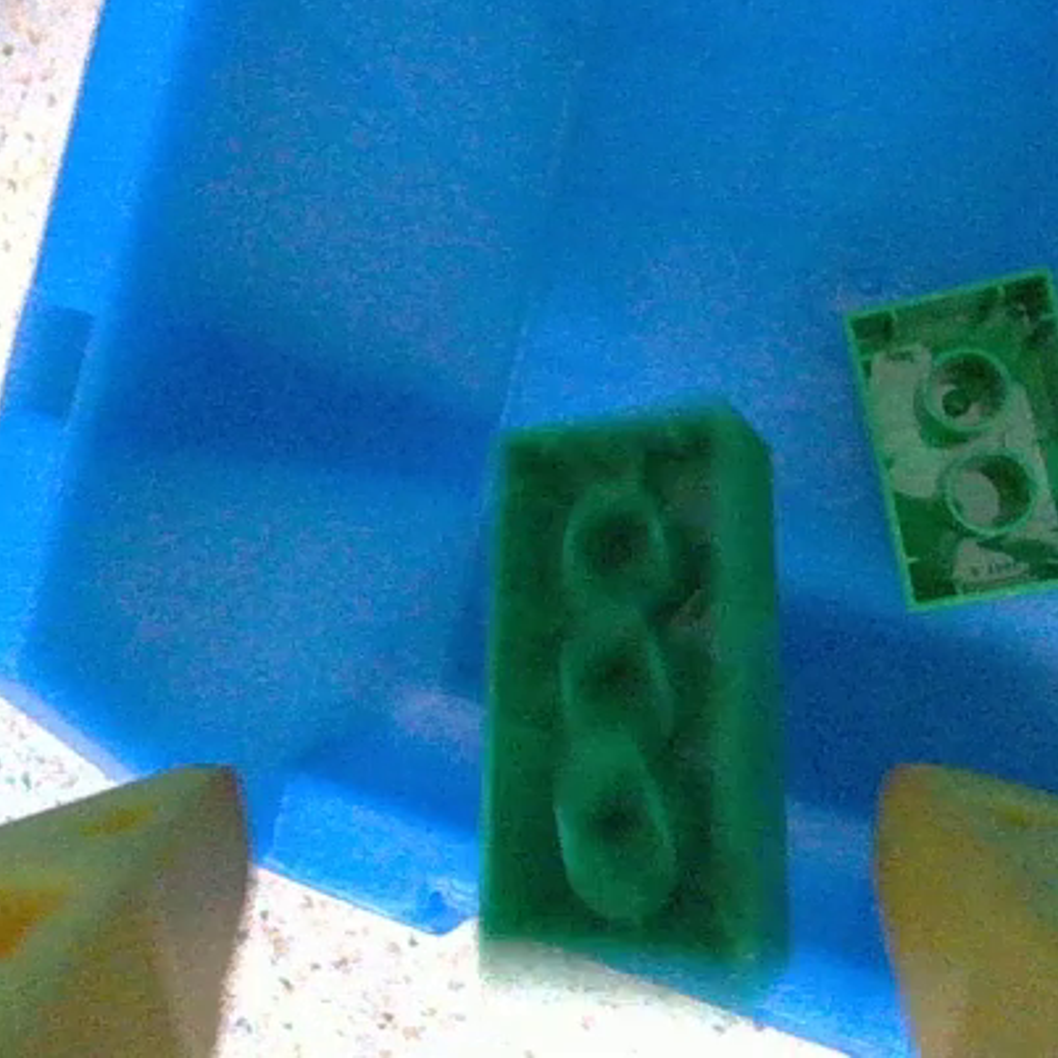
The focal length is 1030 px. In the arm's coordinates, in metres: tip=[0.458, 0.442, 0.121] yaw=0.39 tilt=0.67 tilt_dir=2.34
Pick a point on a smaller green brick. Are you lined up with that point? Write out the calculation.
Smaller green brick: at (982, 440)
Where the gripper would land if it went straight down: (573, 810)
Error right in the image ≈ 0.046 m
Error up in the image ≈ 0.045 m
Image right, in the arm's axes = (cos(yaw), sin(yaw)) = (cos(0.39), sin(0.39)) = (0.925, 0.380)
Image up, in the arm's axes = (-sin(yaw), cos(yaw)) = (-0.380, 0.925)
Move = error right × image right + error up × image up = 0.046 × (0.925, 0.380) + 0.045 × (-0.380, 0.925) = (0.025, 0.059) m
Goal = tip + move = (0.458, 0.442) + (0.025, 0.059) = (0.483, 0.501) m
Distance to move = √(0.025² + 0.059²) = 0.064 m
Lined up (within 0.02 m)? 0.064 ≥ 0.02, so no
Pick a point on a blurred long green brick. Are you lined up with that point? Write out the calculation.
Blurred long green brick: at (635, 693)
Where the gripper would land if it went straight down: (573, 810)
Error right in the image ≈ 0.005 m
Error up in the image ≈ 0.011 m
Image right, in the arm's axes = (cos(yaw), sin(yaw)) = (cos(0.39), sin(0.39)) = (0.925, 0.380)
Image up, in the arm's axes = (-sin(yaw), cos(yaw)) = (-0.380, 0.925)
Move = error right × image right + error up × image up = 0.005 × (0.925, 0.380) + 0.011 × (-0.380, 0.925) = (0.000, 0.012) m
Goal = tip + move = (0.458, 0.442) + (0.000, 0.012) = (0.458, 0.454) m
Distance to move = √(0.000² + 0.012²) = 0.012 m
Lined up (within 0.02 m)? 0.012 < 0.02, so yes
